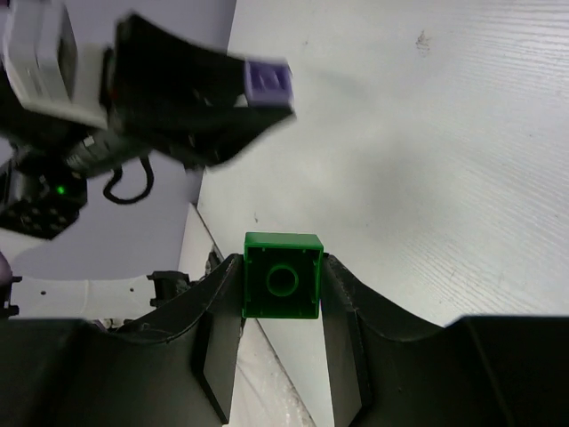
The range from the camera to the green lego is 13.7 cm.
To fit around the lilac square plastic brick, the fingers should spread 3.5 cm.
The straight-line distance between the green lego seen at (x=283, y=262) and the lilac square plastic brick seen at (x=268, y=79) is 17.2 cm.
